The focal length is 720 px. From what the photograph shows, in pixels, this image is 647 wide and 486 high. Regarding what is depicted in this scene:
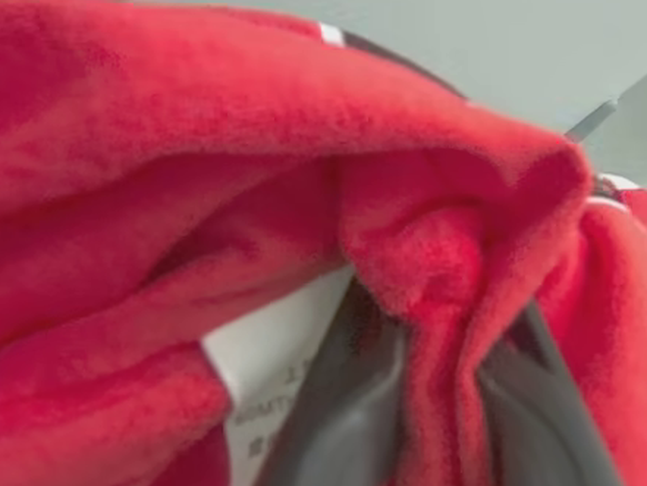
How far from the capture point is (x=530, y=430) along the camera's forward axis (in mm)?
72

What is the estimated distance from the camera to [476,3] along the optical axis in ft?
3.063

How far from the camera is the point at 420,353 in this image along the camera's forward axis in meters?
0.082

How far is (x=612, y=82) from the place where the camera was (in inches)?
48.50

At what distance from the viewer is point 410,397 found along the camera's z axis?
8.1cm

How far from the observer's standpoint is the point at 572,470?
0.067m

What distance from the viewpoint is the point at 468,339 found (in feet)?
0.266

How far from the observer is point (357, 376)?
0.265 ft

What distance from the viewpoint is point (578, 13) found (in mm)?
1019
